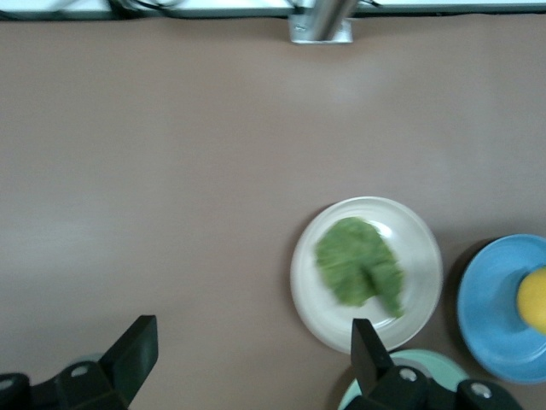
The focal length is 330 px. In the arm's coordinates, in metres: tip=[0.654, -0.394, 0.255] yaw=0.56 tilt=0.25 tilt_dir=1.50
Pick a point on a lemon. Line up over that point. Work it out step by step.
Lemon: pixel (531, 292)
Going straight down, the gripper lands at: (238, 281)
Offset right in the image ≈ 0.378 m
Offset up in the image ≈ -0.024 m
Image right, in the arm's axes = (cos(yaw), sin(yaw)) = (cos(0.56), sin(0.56)) = (0.847, 0.531)
Image up, in the arm's axes = (-sin(yaw), cos(yaw)) = (-0.531, 0.847)
Move = offset right · image right + offset up · image up = 0.378 · (0.847, 0.531) + (-0.024) · (-0.531, 0.847) = (0.333, 0.180) m
Goal = tip + move = (0.654, -0.394) + (0.333, 0.180) = (0.987, -0.214) m
Length of the move = √(0.333² + 0.180²) = 0.379 m
Already lined up (within 0.02 m)? 0.379 ≥ 0.02, so no
